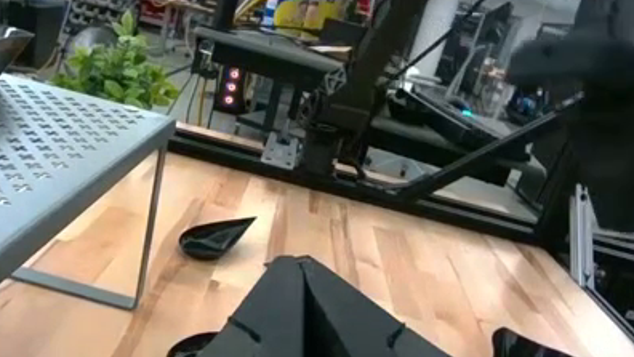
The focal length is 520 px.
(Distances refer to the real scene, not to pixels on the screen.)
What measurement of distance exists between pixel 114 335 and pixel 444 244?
1.506ft

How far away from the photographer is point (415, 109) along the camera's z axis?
3.778 feet

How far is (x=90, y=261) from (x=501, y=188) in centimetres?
79.0

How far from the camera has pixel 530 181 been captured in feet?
2.841

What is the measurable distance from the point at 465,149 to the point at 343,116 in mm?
375

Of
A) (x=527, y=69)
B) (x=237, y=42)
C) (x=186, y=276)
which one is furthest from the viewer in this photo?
(x=237, y=42)

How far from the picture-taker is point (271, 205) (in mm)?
655

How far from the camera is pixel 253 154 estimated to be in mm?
787

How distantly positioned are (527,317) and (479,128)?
0.502 m

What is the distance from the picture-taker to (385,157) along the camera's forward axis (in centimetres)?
103.6

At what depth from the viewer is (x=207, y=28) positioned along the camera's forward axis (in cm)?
115.6

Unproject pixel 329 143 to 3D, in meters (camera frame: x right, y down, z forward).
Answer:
(0.015, -0.050, 0.756)

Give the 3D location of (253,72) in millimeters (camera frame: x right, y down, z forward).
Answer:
(-138, -226, 1108)

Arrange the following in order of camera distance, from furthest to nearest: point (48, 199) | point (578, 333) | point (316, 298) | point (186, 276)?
point (578, 333) > point (186, 276) > point (48, 199) > point (316, 298)

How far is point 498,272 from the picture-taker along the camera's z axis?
656 millimetres

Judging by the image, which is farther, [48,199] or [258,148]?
[258,148]

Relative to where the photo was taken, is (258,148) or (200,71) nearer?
(258,148)

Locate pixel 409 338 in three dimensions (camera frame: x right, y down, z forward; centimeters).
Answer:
(1.3, 2.2, 7.3)

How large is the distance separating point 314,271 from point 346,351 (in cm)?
2.9

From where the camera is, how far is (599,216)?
35.1 centimetres

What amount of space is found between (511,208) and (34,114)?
0.738 meters

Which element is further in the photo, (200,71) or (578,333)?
(200,71)

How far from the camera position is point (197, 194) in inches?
24.65
